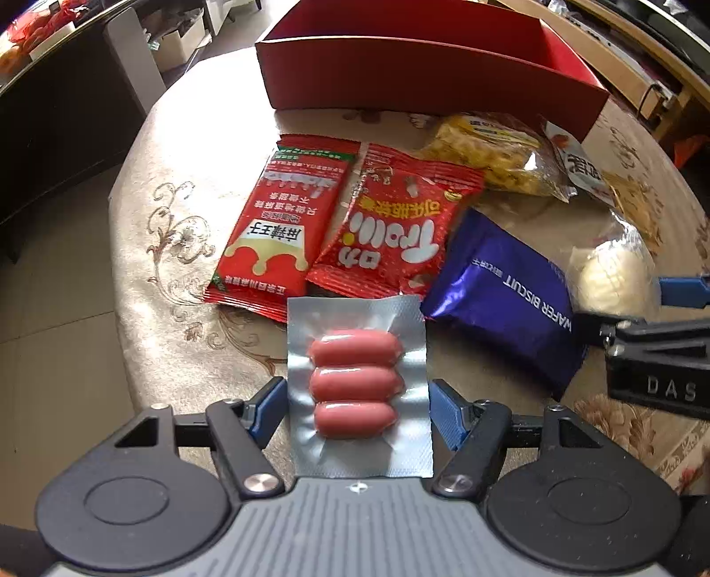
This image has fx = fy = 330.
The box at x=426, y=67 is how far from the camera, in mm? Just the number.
184
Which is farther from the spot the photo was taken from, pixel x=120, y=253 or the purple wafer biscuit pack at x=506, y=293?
pixel x=120, y=253
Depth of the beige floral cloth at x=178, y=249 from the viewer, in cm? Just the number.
18.5
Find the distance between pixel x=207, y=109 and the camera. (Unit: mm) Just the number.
240
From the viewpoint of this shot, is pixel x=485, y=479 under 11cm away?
yes
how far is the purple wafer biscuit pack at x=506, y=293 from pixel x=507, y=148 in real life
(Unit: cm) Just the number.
8.7
